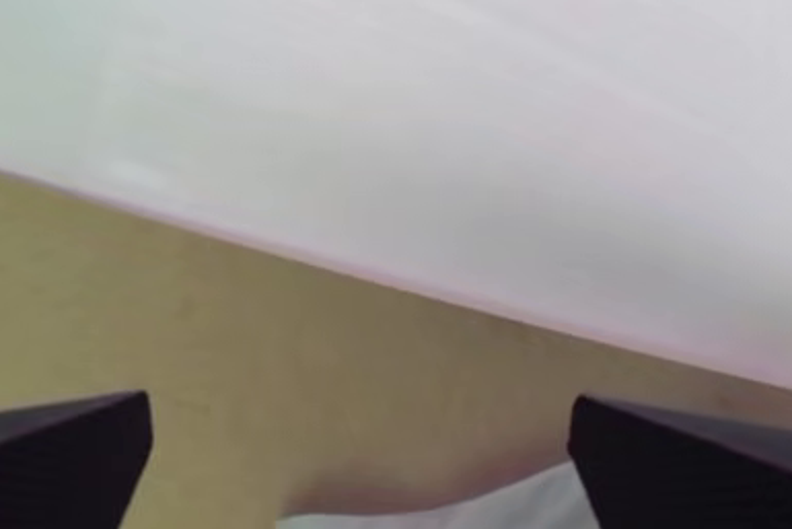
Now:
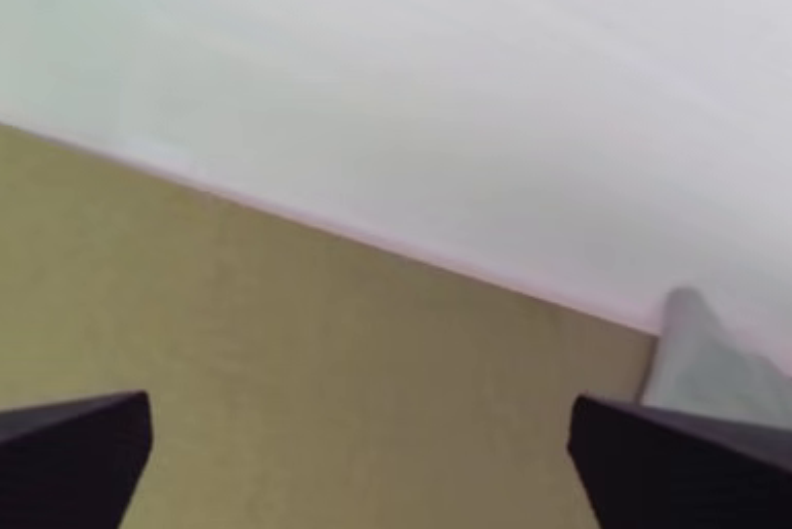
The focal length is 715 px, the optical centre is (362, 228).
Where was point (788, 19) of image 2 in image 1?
[747, 32]
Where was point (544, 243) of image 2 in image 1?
[509, 263]
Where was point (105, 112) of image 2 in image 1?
[67, 146]
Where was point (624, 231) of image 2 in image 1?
[589, 248]
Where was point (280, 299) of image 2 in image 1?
[245, 328]
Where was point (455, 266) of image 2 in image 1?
[421, 288]
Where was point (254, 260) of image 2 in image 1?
[218, 289]
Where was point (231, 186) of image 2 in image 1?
[194, 216]
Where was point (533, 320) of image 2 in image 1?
[501, 339]
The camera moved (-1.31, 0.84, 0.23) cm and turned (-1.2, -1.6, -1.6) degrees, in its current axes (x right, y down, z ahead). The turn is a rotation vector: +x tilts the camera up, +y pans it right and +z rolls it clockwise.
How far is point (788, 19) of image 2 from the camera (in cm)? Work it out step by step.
Same point in image 1: (747, 32)
Lens distortion: too large to triangulate
Depth ≈ 41.0 cm
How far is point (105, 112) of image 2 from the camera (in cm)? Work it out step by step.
Same point in image 1: (67, 146)
Lens distortion: too large to triangulate
Depth ≈ 48.7 cm
